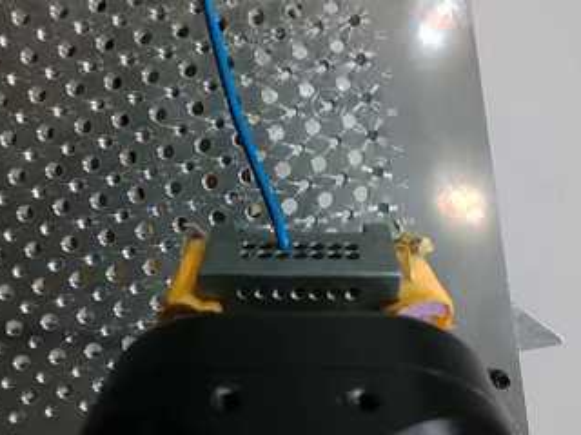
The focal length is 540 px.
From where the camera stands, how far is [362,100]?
11.89 inches

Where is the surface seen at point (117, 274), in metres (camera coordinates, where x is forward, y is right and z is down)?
(0.309, -0.097, 0.032)

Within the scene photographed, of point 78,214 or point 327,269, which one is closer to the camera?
point 327,269

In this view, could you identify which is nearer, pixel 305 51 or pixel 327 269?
pixel 327 269

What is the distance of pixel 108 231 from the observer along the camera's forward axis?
0.998 feet

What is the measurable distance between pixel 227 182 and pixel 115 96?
0.075m

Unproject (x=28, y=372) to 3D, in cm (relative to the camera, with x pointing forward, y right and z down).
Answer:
(30.8, -14.6, 8.7)

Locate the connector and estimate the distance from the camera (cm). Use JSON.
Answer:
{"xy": [296, 261], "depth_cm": 11.5}

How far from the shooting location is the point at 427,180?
0.311m

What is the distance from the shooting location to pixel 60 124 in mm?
300

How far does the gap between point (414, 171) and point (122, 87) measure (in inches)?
6.57

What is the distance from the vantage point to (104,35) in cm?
30.0

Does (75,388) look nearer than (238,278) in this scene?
No

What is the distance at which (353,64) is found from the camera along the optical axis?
0.300 m

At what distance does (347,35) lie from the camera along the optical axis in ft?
0.981

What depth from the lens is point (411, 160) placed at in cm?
30.9

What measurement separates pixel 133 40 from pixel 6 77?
72mm

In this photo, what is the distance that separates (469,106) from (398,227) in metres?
0.079
